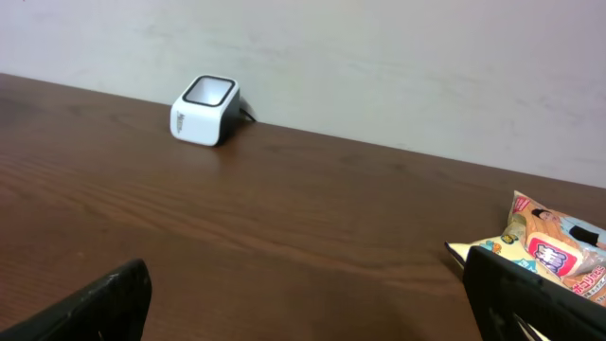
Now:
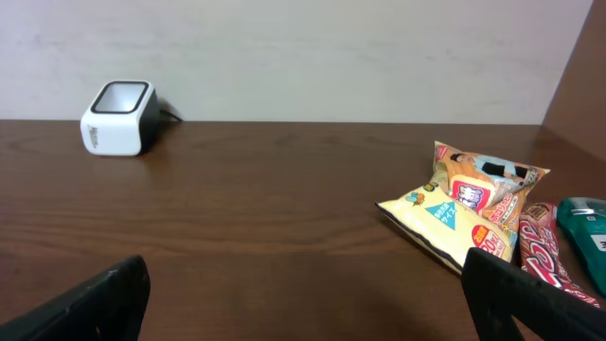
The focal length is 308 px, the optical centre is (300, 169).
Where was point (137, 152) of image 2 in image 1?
[214, 143]
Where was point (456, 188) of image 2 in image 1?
[534, 247]
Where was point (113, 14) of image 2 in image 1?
[218, 15]
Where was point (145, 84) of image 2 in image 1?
[232, 82]
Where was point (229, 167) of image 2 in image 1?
[295, 174]
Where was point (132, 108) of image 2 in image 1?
[217, 102]
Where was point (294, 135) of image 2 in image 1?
[361, 155]
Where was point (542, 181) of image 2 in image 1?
out of view
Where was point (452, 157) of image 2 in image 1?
[533, 212]
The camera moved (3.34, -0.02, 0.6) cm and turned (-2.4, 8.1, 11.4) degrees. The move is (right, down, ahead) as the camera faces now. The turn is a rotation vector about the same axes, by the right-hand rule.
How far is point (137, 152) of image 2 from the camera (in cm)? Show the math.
Same point in image 1: (214, 143)
Lens distortion: small
Corrected for the turn = (214, 143) rotated by (2.4, -8.1, -11.4) degrees = (160, 151)
Parallax in x = 160 - 137 = 23 px
Pixels from centre = 160 - 300 = -140 px
Depth = (focal length * move right - pixels from centre * move ahead) / parallax = (308 * 3.34 - (-140) * 0.6) / 23 = (1028.72 - (-84)) / 23 = 1112.72 / 23 = 48.4 cm
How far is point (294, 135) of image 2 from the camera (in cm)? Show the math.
Same point in image 1: (361, 155)
Lens distortion: small
Corrected for the turn = (361, 155) rotated by (2.4, -8.1, -11.4) degrees = (312, 135)
Parallax in x = 312 - 294 = 18 px
Pixels from centre = 312 - 300 = 12 px
Depth = (focal length * move right - pixels from centre * move ahead) / parallax = (308 * 3.34 - 12 * 0.6) / 18 = (1028.72 - 7.2) / 18 = 1021.52 / 18 = 56.8 cm
